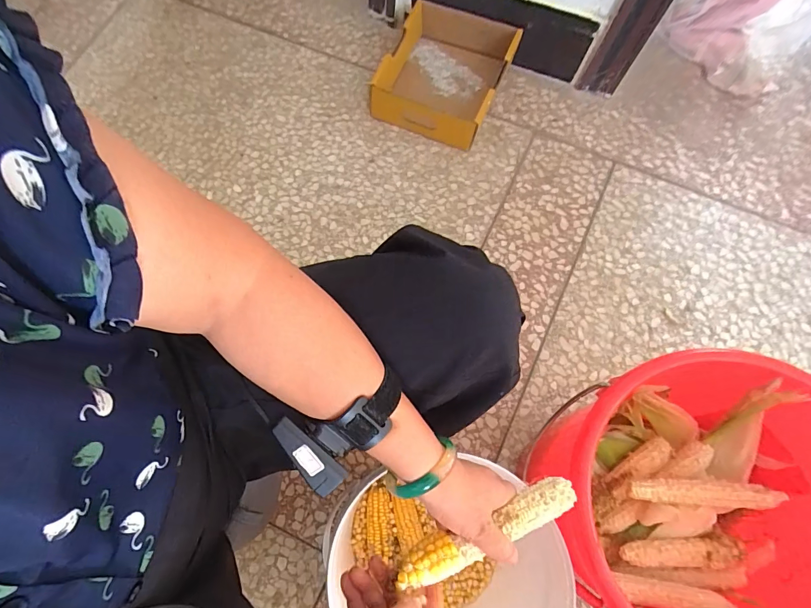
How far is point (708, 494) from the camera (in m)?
0.466
